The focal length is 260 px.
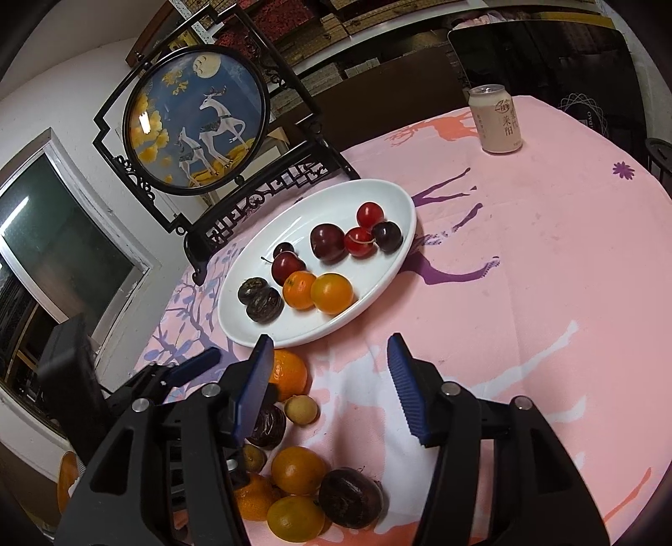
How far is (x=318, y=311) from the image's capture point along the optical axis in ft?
0.801

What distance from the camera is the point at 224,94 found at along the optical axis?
355mm

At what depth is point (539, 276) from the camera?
5.81 inches

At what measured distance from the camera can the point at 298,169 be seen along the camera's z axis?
1.546 feet

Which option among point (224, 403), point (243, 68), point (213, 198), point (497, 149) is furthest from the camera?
point (213, 198)

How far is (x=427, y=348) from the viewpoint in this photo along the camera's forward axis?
171 mm

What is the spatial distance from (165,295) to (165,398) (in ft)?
4.156

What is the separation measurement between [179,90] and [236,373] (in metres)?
0.511

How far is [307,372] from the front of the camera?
0.693 feet

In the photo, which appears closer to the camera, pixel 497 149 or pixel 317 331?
pixel 317 331

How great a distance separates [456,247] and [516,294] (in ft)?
0.246

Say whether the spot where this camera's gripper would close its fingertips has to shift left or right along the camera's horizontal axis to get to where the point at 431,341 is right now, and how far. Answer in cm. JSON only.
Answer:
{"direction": "right", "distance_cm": 7.0}

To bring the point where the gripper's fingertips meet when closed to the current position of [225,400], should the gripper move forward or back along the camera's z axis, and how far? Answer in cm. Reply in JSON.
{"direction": "back", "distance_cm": 5.5}

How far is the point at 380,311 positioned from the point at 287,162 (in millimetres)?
363

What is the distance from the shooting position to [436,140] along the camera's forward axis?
1.239 ft

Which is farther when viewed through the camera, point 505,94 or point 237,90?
point 237,90

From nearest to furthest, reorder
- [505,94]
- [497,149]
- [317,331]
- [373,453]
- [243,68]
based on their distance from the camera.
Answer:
[373,453]
[317,331]
[505,94]
[497,149]
[243,68]

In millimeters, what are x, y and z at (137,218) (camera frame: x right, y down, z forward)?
(-1045, -299, 1072)

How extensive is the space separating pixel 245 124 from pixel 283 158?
10.3 cm

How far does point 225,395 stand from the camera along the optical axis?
75 millimetres

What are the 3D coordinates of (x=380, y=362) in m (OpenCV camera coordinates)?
(0.036, 0.065, 0.182)

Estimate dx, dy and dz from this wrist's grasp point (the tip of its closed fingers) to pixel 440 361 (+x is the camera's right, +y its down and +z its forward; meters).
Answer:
(0.073, 0.023, 0.030)

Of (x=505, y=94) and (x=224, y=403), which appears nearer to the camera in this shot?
(x=224, y=403)

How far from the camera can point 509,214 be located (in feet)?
0.655

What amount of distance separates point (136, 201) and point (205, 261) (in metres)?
1.006

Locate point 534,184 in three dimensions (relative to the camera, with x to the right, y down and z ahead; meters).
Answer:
(0.216, -0.096, 0.201)

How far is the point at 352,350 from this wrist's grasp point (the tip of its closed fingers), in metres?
0.079
